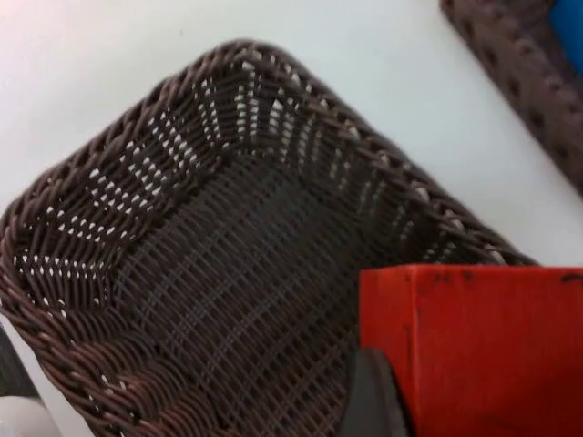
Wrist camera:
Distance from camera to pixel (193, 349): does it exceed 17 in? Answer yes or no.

No.

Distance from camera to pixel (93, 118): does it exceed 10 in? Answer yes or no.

Yes.

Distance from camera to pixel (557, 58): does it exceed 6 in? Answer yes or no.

Yes.

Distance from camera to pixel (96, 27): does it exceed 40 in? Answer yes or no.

No.

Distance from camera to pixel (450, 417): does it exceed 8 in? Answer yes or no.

No.

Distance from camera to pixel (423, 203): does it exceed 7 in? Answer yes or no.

Yes.

